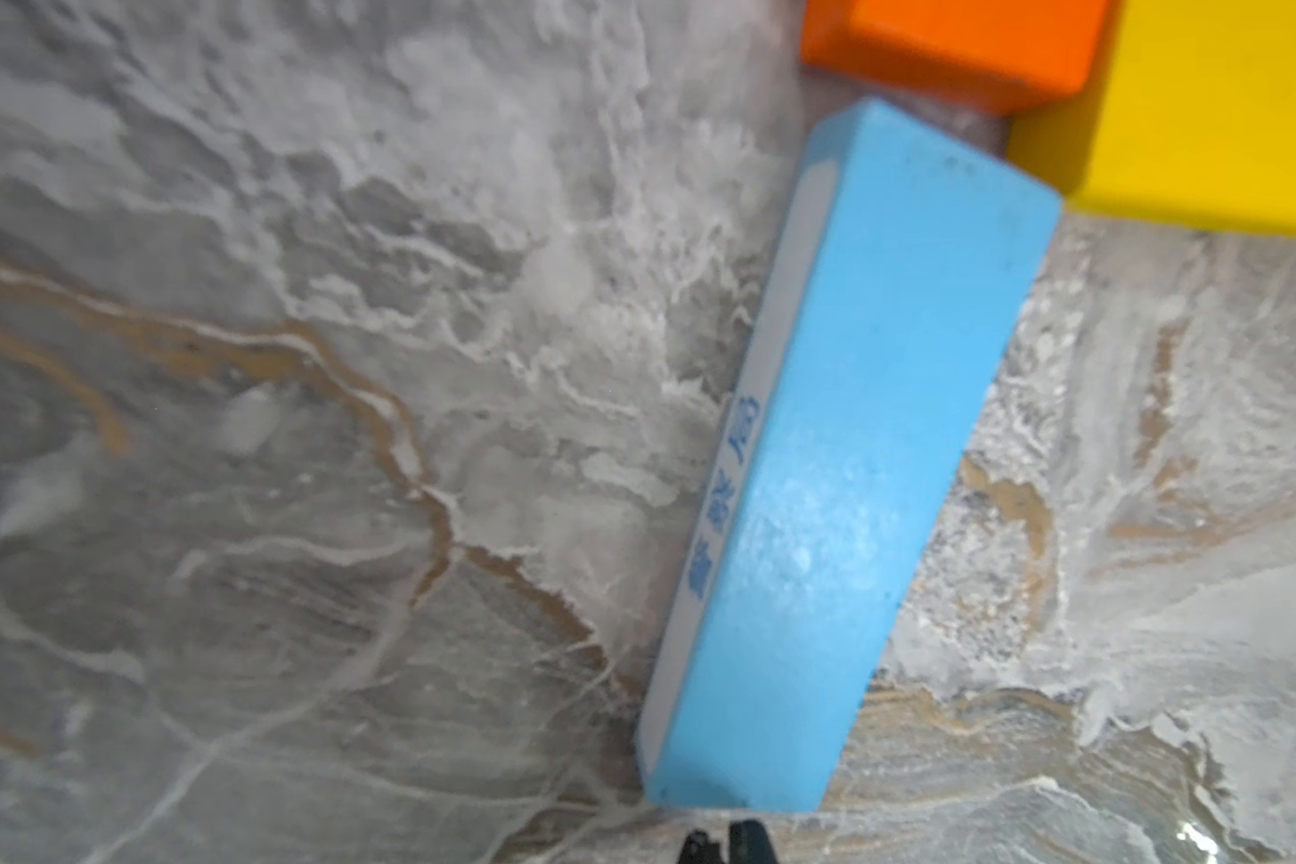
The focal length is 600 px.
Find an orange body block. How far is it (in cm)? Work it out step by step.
Location: (982, 36)
Edge pixels: (802, 38), (1096, 38)
Size in the image = 1096 - 802 = 294 px
True size: about 3.1 cm
Distance = focal length * true size / size in the image = 600 * 3.1 / 294 = 6.3 cm
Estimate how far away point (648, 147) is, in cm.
6.8
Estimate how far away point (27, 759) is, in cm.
7.3
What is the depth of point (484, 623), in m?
0.08
